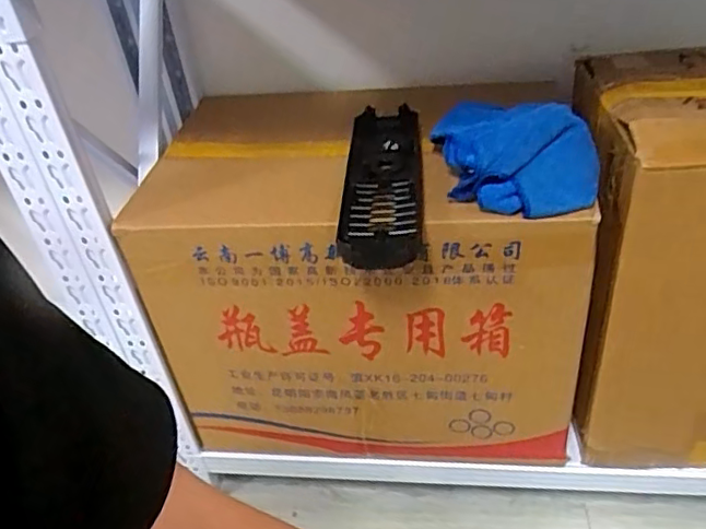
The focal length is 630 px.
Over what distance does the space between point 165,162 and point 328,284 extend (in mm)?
331

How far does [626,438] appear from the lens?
0.92 metres

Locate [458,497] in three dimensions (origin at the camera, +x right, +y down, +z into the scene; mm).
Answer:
(185, 408, 1105)

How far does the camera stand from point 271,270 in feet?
2.58

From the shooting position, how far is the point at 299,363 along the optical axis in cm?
88.6

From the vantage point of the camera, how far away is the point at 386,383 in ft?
2.93

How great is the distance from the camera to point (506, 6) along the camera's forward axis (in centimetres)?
79.5

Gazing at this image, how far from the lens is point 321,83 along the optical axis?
1124 millimetres

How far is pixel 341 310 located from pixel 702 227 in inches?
16.68

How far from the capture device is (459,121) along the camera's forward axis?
79.3 centimetres

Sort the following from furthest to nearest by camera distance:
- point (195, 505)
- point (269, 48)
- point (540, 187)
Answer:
point (269, 48) > point (540, 187) > point (195, 505)

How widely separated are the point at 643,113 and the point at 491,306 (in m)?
0.28

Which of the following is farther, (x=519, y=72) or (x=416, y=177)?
(x=519, y=72)

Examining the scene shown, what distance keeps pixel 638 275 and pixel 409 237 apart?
28.0cm

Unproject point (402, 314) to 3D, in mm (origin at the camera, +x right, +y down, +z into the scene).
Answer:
(63, 63, 806)

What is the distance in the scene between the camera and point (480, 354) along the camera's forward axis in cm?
83.8

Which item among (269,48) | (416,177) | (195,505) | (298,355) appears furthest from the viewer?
(269,48)

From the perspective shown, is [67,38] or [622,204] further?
[67,38]

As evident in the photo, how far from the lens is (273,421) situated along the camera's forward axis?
3.222ft

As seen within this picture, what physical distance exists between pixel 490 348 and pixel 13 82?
64.3cm

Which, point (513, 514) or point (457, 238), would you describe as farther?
point (513, 514)

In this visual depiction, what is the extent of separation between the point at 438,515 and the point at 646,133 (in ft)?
2.38

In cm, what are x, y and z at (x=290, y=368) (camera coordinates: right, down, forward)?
(-8.9, 14.8, 89.7)
